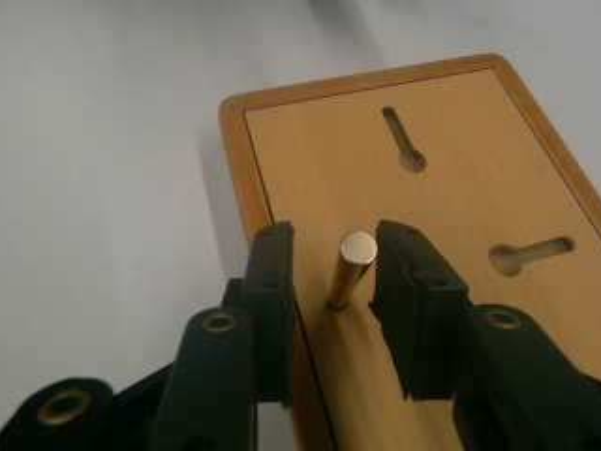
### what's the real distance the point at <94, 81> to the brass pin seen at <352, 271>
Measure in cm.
15.1 cm

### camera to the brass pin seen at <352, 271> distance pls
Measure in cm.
8.5 cm

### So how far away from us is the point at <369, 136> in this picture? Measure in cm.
14.9 cm

